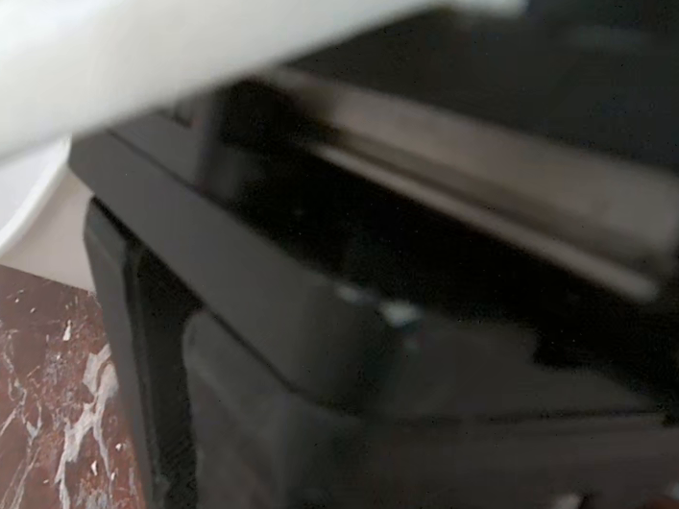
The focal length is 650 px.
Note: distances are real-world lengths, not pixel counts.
line length the spot at pixel (183, 213) to the spot at pixel (93, 238) - 2.8 cm.
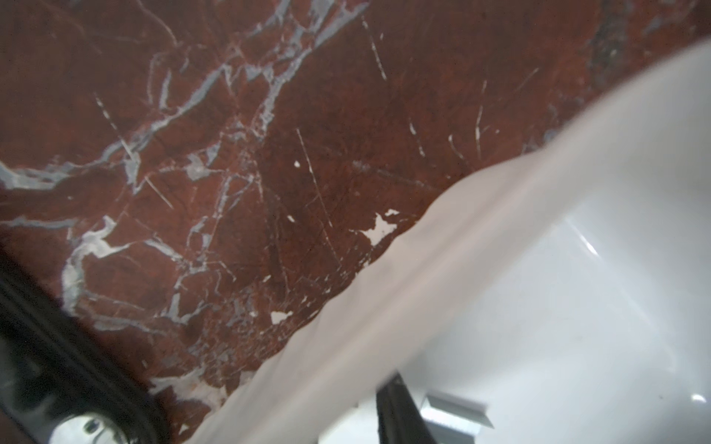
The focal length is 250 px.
line length the spot at pixel (145, 296) to the spot at pixel (149, 369) - 2.9 cm.
